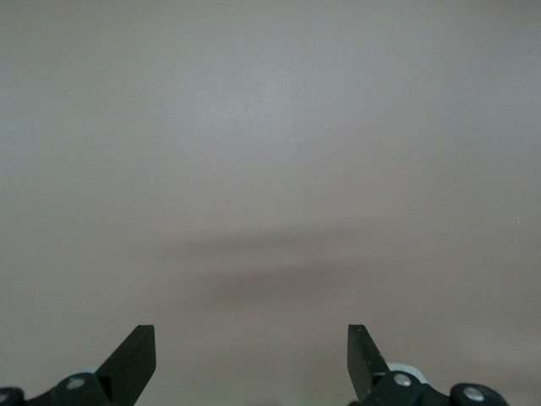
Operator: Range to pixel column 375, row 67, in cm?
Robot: Roughly 55.9 cm from the viewpoint.
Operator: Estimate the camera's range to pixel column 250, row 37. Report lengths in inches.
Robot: That's 21.5 in.
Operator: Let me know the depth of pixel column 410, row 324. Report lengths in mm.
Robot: Pixel column 410, row 324 sits about 638 mm away.
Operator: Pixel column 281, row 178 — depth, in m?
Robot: Somewhere near 0.586 m.
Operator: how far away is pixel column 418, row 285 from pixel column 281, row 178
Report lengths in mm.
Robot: 335 mm
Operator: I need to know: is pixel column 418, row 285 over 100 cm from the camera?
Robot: No
